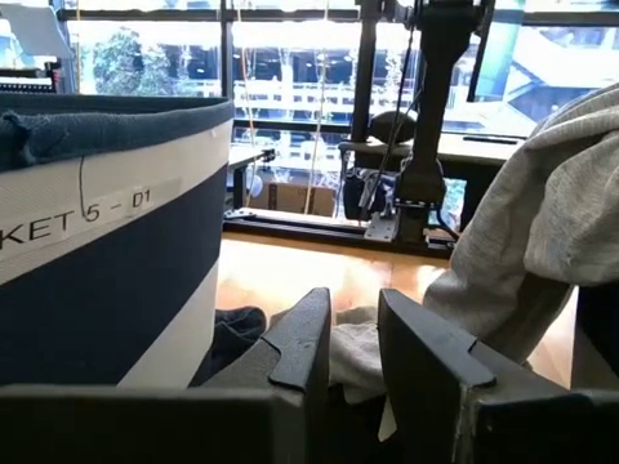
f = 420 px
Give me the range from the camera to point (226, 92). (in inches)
About 137 inches
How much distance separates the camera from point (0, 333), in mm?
About 91 millimeters
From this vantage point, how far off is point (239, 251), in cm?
About 76 centimeters
